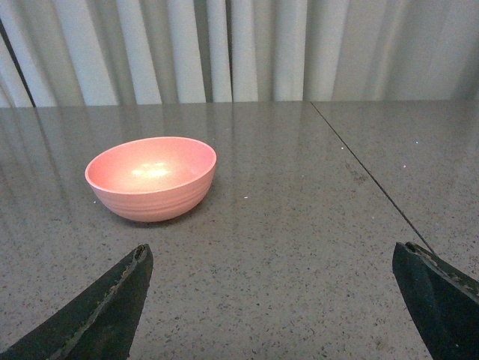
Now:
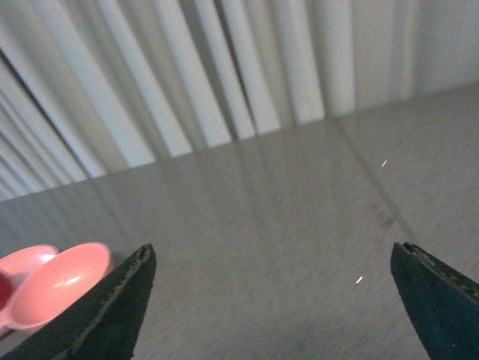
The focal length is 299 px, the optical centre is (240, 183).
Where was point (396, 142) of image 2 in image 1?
[369, 127]
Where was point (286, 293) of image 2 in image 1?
[255, 220]
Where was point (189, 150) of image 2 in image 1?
[158, 101]
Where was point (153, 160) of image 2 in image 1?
[114, 102]
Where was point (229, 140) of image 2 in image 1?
[203, 100]
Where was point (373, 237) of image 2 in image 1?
[347, 188]
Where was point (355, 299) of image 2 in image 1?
[329, 231]
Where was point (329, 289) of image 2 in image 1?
[302, 221]
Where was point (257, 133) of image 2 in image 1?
[233, 100]
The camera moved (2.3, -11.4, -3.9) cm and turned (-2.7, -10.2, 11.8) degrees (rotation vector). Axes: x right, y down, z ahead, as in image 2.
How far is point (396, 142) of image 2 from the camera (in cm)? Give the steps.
Same point in image 1: (369, 127)
Lens distortion: small
Without the rotation = (369, 127) rotated by (2.7, 10.2, -11.8) degrees = (422, 72)
Disparity in y = 72 - 142 = -70 px
Pixels from centre = 72 - 183 = -111 px
Depth = (focal length * move down - pixels from centre * move ahead) / disparity = (299 * (-11.4) - (-111) * (-3.9)) / (-70) = (-3408.6 - 432.9) / (-70) = -3841.5 / (-70) = 54.9 cm
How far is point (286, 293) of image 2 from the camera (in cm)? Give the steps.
Same point in image 1: (255, 220)
Lens distortion: small
Without the rotation = (255, 220) rotated by (2.7, 10.2, -11.8) degrees = (315, 197)
Disparity in y = 197 - 293 = -96 px
Pixels from centre = 197 - 183 = 14 px
Depth = (focal length * move down - pixels from centre * move ahead) / disparity = (299 * (-11.4) - 14 * (-3.9)) / (-96) = (-3408.6 - (-54.6)) / (-96) = -3354 / (-96) = 34.9 cm
